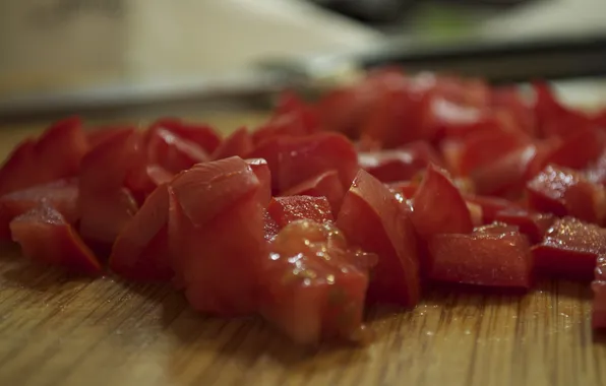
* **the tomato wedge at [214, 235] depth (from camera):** 178 mm
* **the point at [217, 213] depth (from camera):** 178 mm
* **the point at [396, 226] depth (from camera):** 184 mm
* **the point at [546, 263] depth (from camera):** 196 mm
